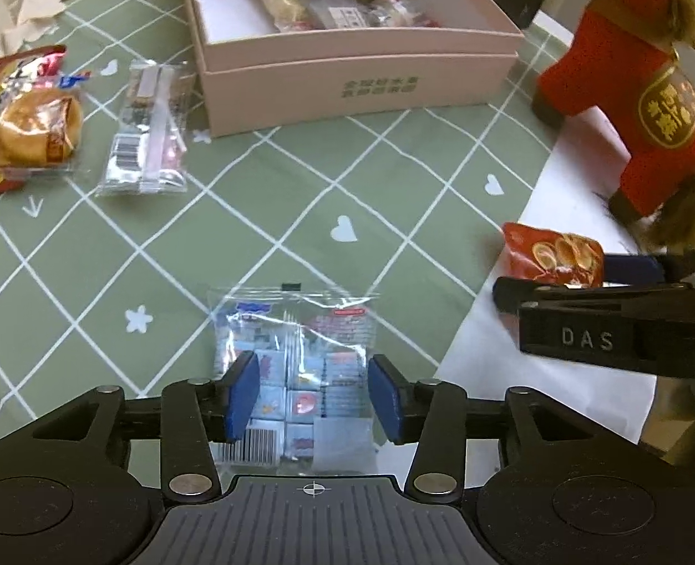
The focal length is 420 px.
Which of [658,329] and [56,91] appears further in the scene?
[56,91]

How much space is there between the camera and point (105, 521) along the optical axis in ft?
0.157

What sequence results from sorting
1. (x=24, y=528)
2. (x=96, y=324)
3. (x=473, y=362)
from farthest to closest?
(x=473, y=362), (x=96, y=324), (x=24, y=528)

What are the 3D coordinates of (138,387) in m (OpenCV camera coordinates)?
(-0.092, 0.048, 0.164)

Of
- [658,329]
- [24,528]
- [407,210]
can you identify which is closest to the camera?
[24,528]

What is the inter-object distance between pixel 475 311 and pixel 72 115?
9.80 inches

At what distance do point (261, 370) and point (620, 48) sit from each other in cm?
30.4

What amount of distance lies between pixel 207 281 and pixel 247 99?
9.7 centimetres

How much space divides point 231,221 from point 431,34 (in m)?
0.150

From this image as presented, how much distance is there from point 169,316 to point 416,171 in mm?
158

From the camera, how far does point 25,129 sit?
164 millimetres

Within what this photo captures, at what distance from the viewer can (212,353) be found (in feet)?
0.581

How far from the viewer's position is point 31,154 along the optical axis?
0.167 m

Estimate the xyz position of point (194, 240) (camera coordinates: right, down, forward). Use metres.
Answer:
(-0.075, -0.020, 0.193)

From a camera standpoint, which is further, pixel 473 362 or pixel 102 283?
pixel 473 362

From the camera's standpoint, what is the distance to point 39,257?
0.172 meters

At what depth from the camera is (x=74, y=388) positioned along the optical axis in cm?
15.7

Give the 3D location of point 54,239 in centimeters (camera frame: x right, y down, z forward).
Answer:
(-15.3, -2.1, 17.7)

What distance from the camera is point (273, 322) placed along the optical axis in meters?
0.183

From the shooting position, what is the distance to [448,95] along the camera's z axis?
251 mm

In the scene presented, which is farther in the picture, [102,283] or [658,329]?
[102,283]

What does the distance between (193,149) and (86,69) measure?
4.66 inches

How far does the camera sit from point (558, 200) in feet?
0.839
